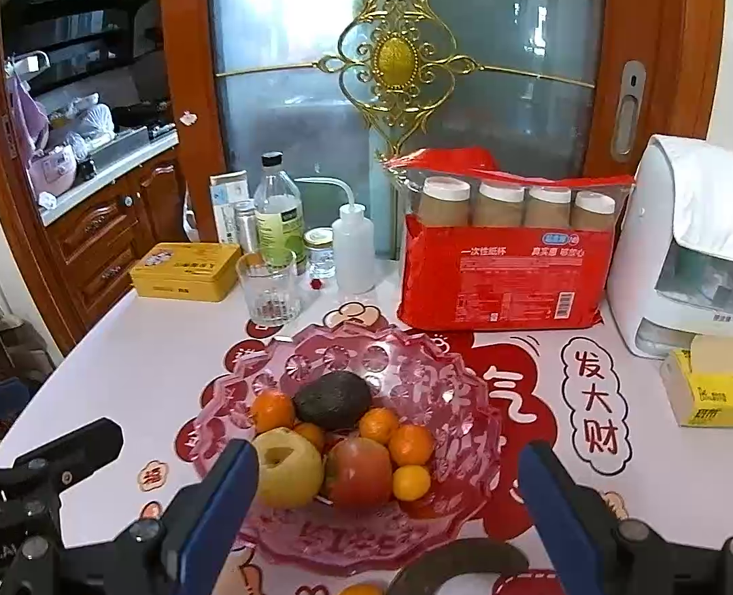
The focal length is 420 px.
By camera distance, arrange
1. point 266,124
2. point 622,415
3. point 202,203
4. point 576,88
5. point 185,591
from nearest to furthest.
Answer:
point 185,591, point 622,415, point 576,88, point 266,124, point 202,203

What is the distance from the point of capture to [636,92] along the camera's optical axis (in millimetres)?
457

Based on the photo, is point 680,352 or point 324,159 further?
point 324,159

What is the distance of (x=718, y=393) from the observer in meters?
0.357

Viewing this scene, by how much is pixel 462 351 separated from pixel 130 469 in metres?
0.427

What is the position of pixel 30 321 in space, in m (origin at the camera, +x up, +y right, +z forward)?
(-0.053, -1.203, 1.127)

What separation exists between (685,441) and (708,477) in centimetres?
5.8

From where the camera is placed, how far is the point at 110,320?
59.7 centimetres

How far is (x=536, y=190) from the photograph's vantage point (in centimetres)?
46.0

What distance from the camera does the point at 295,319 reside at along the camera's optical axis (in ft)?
1.898

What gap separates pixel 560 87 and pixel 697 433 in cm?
51.1

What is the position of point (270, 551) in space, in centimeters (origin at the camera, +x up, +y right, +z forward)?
(-18.0, -7.2, 25.1)

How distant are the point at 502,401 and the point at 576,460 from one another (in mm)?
111

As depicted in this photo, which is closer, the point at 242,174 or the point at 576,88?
the point at 576,88

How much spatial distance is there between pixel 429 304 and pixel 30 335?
146.2cm

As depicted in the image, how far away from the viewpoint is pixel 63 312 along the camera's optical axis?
111.4 cm

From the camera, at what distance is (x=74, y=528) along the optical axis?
0.308m

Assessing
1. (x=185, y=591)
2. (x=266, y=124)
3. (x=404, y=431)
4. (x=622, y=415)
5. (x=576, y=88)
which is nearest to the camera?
(x=185, y=591)

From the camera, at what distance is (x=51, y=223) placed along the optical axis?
107.3 centimetres

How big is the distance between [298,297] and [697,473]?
569mm

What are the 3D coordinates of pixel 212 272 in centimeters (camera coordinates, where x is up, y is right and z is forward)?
(4.1, -23.5, 60.3)

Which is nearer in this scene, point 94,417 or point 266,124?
point 94,417

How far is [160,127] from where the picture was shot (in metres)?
1.774
